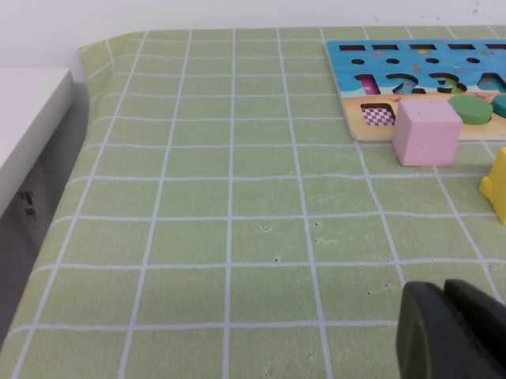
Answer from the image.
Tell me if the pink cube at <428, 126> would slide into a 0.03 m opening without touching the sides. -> No
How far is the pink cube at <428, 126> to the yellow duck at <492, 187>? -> 0.057 m
